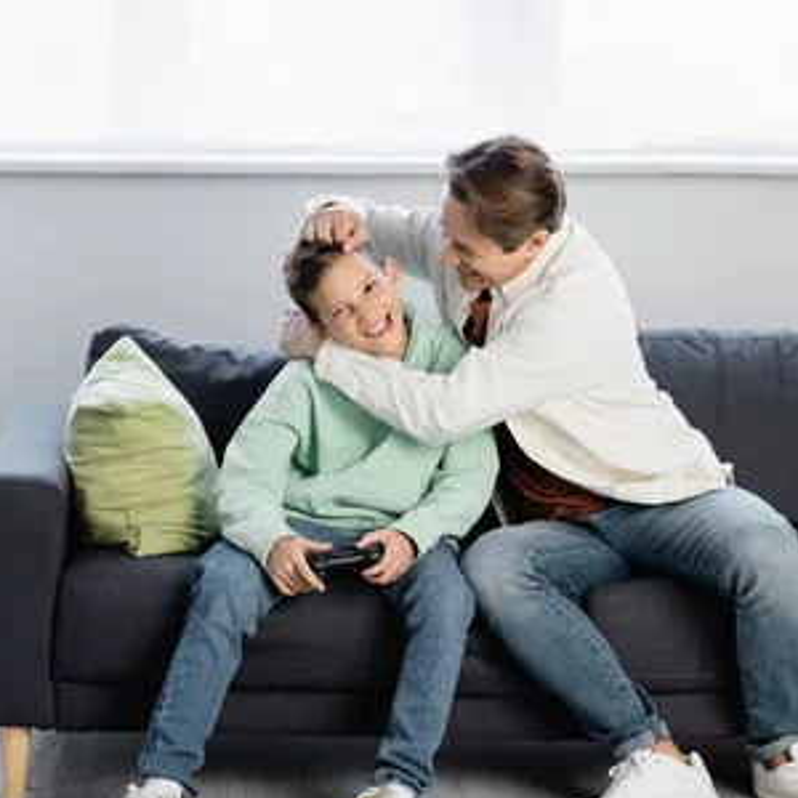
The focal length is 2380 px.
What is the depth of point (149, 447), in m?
3.705
